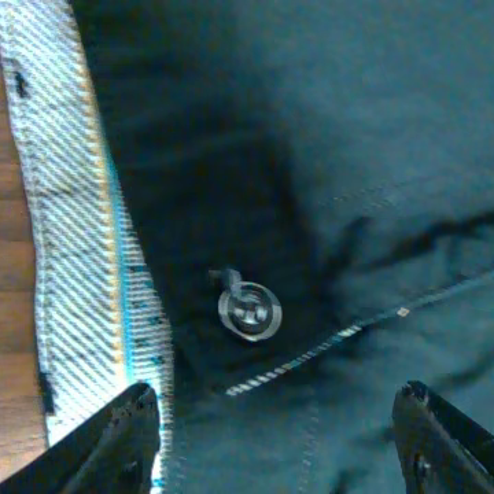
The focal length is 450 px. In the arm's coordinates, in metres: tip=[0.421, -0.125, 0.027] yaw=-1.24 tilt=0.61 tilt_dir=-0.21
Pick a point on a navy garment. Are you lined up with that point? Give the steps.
Navy garment: at (431, 158)
Spot straight below the gripper: (246, 380)
Offset right in the picture ≈ 0.065 m
Offset up in the picture ≈ 0.066 m
Picture right, in the arm's axes = (cos(yaw), sin(yaw)) = (cos(-1.24), sin(-1.24)) = (0.325, -0.946)
Picture up, in the arm's axes = (-sin(yaw), cos(yaw)) = (0.946, 0.325)
Move = offset right × picture right + offset up × picture up = 0.065 × (0.325, -0.946) + 0.066 × (0.946, 0.325) = (0.084, -0.040) m
Target = tip + move = (0.421, -0.125) + (0.084, -0.040) = (0.505, -0.165) m
Distance to move = √(0.084² + (-0.040)²) = 0.093 m
Lined up (within 0.02 m)? 0.093 ≥ 0.02, so no
